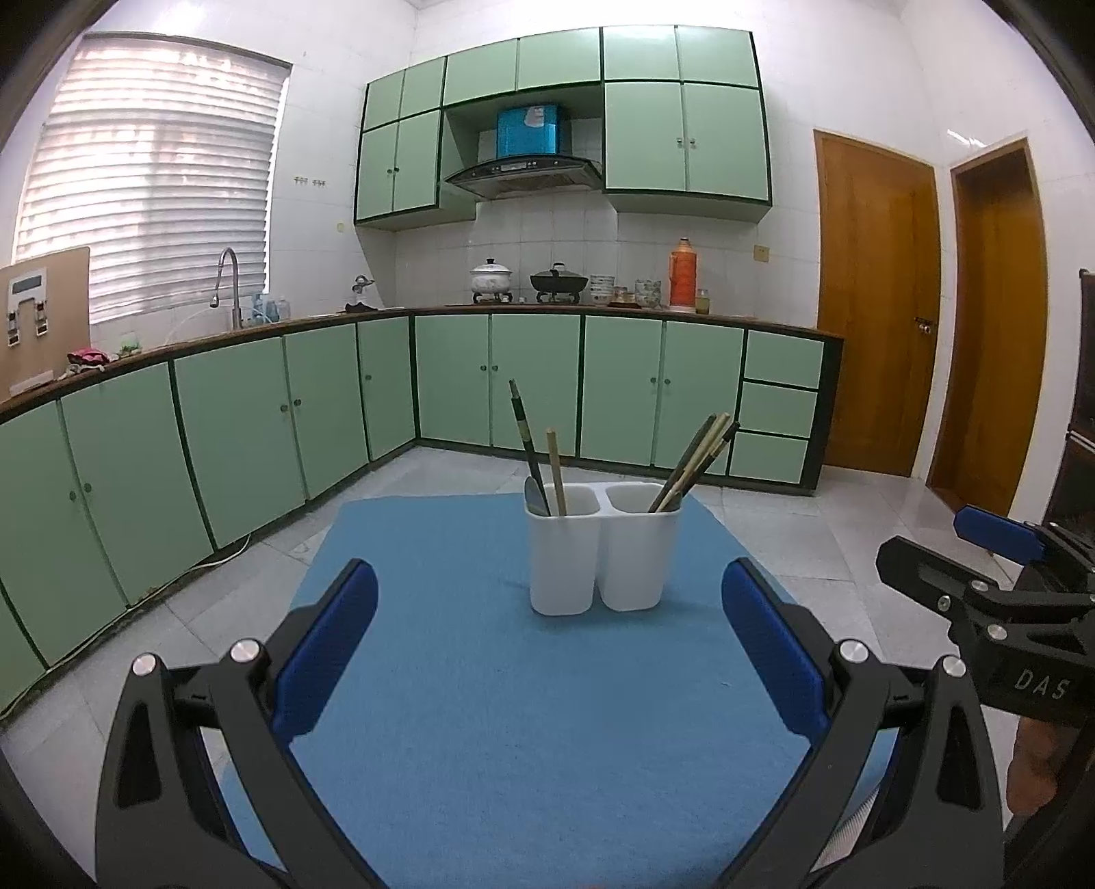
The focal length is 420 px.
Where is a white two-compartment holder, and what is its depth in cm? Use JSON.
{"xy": [610, 544], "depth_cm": 39.7}
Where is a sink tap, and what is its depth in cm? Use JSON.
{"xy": [237, 316], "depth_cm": 144.7}
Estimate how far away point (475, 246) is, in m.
2.442
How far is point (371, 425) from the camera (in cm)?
195.0
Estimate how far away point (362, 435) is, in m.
1.885
